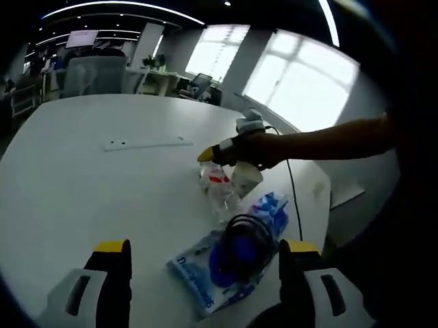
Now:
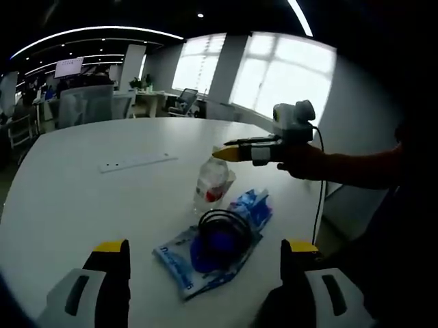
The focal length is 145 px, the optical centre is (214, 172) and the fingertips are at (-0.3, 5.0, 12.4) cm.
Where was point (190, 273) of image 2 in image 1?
[210, 289]
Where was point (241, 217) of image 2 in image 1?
[264, 224]
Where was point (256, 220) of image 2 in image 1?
[277, 227]
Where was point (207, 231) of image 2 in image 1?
[229, 239]
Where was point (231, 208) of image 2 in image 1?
[253, 211]
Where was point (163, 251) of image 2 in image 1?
[180, 263]
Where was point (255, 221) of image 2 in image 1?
[276, 229]
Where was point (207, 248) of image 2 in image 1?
[228, 259]
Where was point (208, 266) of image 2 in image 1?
[228, 280]
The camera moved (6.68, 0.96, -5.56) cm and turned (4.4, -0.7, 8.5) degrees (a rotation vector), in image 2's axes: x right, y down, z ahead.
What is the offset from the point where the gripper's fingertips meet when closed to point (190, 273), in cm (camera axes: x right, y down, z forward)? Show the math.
In image 1: (210, 289)
Lens distortion: too large to triangulate
Depth by eye ≈ 21.4 cm
Right of the camera ≈ -4.4 cm
Down from the camera ≈ 18.4 cm
From the fingertips = (right, down, depth) − fingertips = (-4.4, 18.4, 21.4) − (-0.3, 5.0, 12.4) = (-4.1, 13.4, 9.0) cm
Between the fingers? no
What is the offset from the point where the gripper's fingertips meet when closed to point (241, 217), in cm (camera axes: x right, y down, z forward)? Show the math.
In image 1: (264, 224)
Lens distortion: too large to triangulate
Depth by eye ≈ 33.8 cm
Right of the camera ≈ 6.5 cm
Down from the camera ≈ 11.0 cm
From the fingertips = (right, down, depth) − fingertips = (6.5, 11.0, 33.8) − (-0.3, 5.0, 12.4) = (6.8, 6.0, 21.4) cm
Between the fingers? no
